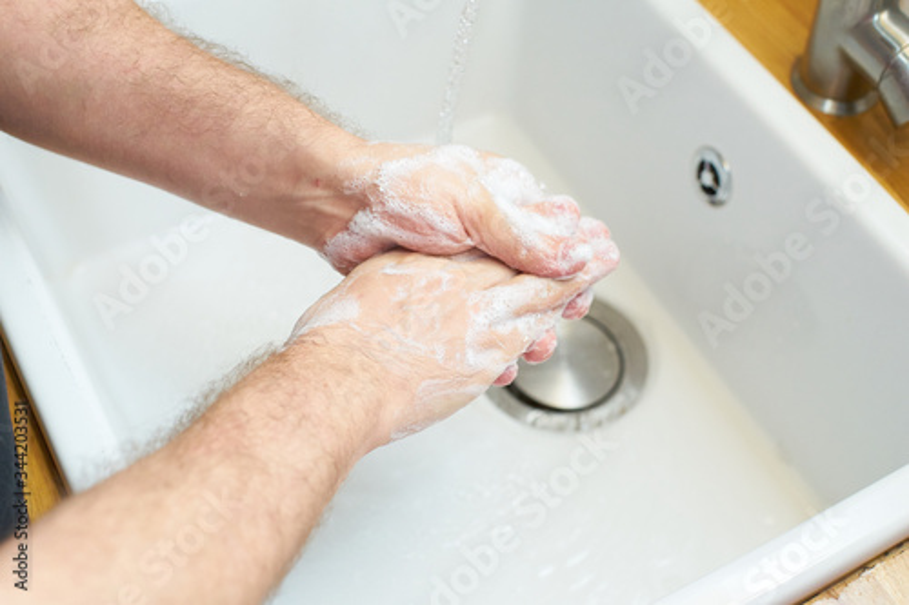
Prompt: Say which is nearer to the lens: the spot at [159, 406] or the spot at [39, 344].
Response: Looks like the spot at [39, 344].

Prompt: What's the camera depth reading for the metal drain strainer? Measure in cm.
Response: Its depth is about 115.6 cm.

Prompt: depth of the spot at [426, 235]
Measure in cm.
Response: Depth: 96.3 cm.

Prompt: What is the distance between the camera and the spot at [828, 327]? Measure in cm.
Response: About 103.1 cm from the camera.

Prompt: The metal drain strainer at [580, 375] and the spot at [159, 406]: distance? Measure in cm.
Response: My estimate is 30.2 cm.

